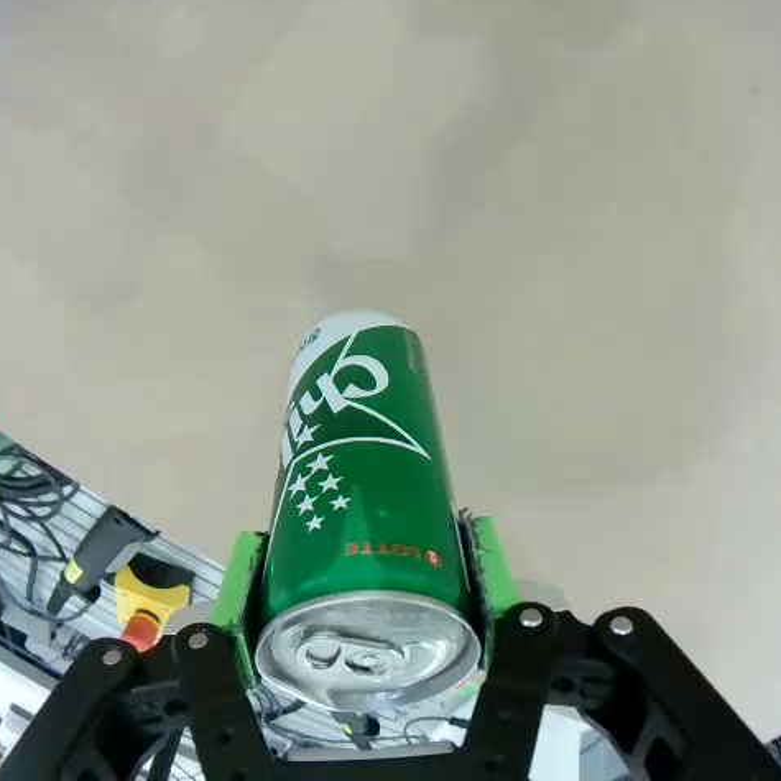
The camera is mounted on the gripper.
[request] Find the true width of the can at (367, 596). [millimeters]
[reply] 42
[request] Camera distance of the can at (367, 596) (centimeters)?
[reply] 10.6
